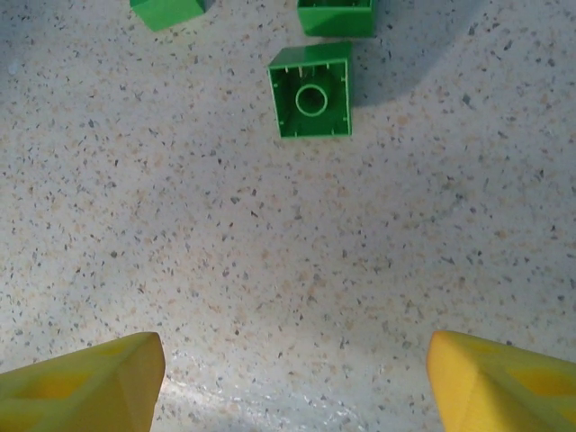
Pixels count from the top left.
(1) How far does the camera sit from the spot at (3, 304)?
A) 19.3 cm
B) 11.6 cm
C) 32.0 cm
Solution: A) 19.3 cm
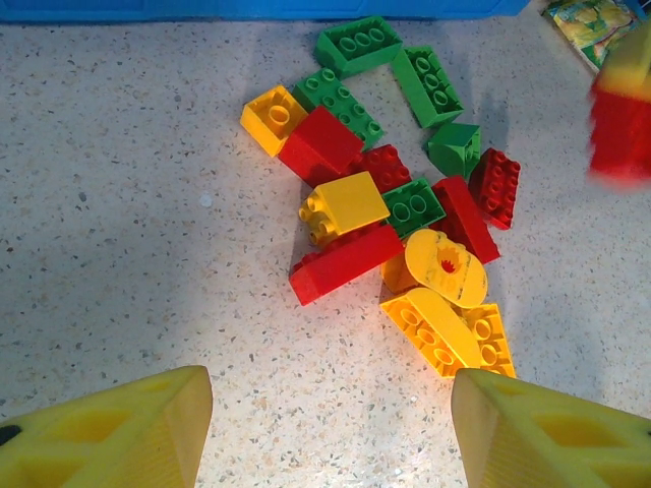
(2) How far does the camera sit from the spot at (381, 101)?
A) 109.3 cm
B) 31.5 cm
C) 58.7 cm
Solution: B) 31.5 cm
